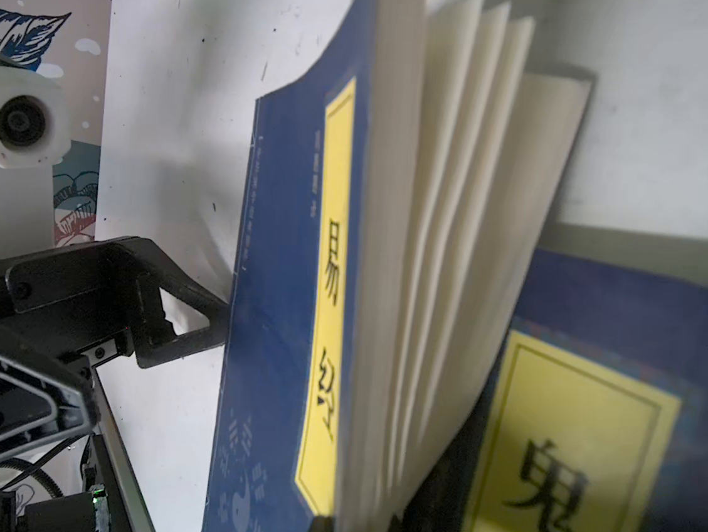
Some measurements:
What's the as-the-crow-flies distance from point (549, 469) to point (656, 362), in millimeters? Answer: 26 mm
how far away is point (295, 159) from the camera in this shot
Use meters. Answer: 0.137 m
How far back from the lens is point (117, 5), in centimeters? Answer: 48.7 cm
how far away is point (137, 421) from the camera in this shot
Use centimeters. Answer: 34.2 cm
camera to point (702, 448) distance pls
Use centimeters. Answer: 5.9 cm
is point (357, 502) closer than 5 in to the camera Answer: Yes
